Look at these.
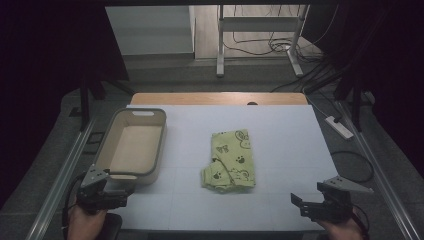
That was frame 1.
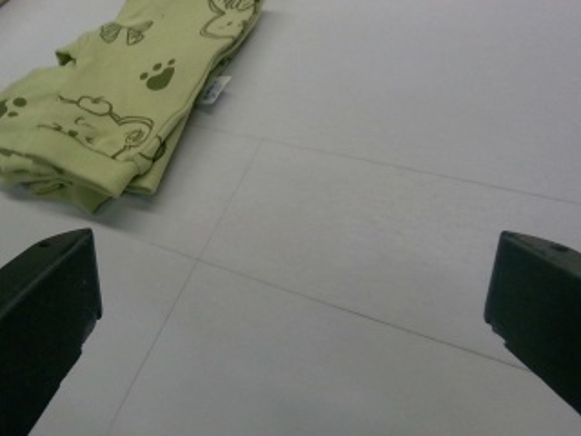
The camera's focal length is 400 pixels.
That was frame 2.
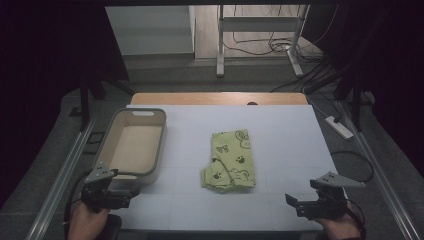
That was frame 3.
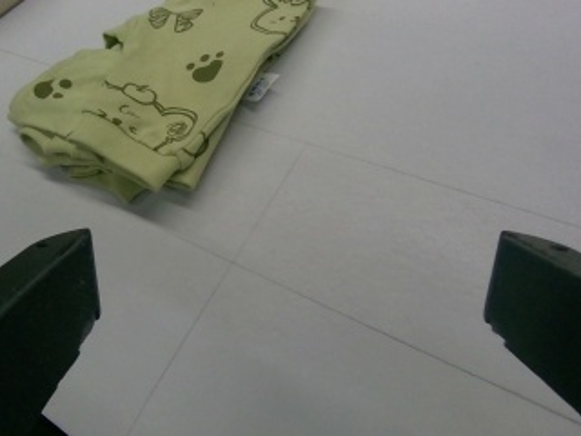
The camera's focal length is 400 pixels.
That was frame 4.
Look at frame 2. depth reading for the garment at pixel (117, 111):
0.251 m
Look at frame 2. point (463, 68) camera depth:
0.278 m
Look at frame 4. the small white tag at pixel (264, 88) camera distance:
0.267 m
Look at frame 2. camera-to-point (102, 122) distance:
0.241 m
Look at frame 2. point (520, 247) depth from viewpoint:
0.086 m
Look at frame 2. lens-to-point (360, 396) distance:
0.173 m
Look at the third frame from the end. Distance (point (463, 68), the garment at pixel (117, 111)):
0.235 m
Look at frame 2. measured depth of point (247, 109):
0.275 m
